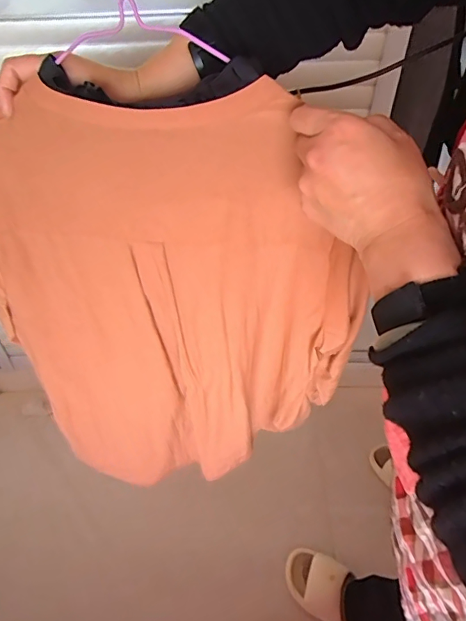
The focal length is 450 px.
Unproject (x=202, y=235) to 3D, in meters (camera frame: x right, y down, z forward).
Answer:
(-0.029, -0.071, 0.424)

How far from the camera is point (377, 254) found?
289 millimetres

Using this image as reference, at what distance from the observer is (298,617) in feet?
3.762

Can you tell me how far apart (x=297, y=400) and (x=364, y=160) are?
0.437 m

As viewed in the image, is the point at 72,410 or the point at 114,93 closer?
the point at 114,93

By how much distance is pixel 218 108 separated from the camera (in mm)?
347

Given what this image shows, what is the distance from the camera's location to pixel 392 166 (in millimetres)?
287

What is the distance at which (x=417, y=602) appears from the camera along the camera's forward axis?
1.811 feet

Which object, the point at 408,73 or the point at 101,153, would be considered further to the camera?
the point at 408,73

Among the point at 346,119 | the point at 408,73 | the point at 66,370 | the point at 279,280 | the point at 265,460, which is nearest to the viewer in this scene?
the point at 346,119

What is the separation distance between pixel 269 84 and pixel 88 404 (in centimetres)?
48.8

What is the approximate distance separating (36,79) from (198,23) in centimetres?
15.1

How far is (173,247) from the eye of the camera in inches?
17.36

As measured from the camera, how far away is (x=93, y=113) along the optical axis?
0.359 m

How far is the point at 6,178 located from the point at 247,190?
0.733 ft

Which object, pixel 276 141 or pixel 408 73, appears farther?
pixel 408 73

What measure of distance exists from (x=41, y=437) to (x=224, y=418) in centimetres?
89.0

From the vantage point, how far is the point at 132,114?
35.5cm

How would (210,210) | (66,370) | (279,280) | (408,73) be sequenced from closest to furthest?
(210,210) < (279,280) < (66,370) < (408,73)

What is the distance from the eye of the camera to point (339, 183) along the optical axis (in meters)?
0.296

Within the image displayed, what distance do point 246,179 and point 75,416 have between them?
44.3cm

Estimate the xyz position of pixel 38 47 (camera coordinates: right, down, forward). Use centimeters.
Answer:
(-32.4, -43.8, 71.7)

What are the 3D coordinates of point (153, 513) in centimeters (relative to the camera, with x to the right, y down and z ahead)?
(-26.0, 65.3, 149.6)
